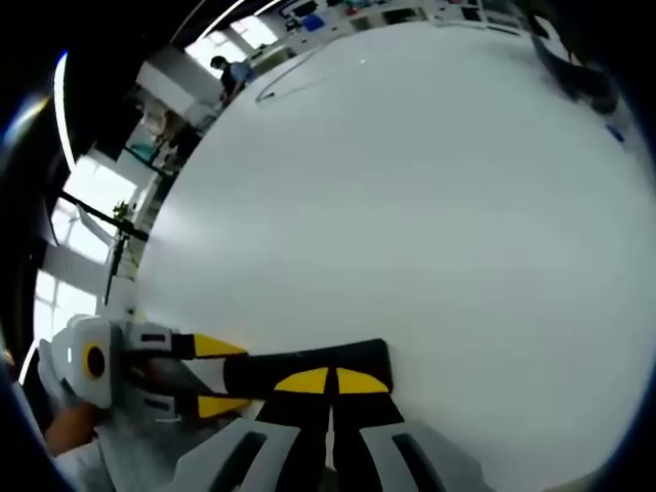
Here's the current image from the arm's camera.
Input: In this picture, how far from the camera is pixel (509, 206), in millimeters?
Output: It's roughly 114 mm from the lens.
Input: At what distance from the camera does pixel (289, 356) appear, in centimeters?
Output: The camera is 14.2 cm from pixel (289, 356).
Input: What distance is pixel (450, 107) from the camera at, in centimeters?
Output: About 16.6 cm.
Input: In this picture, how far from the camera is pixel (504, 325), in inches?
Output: 3.8 in.
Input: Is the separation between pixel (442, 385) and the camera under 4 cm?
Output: No
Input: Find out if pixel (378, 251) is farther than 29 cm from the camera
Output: No
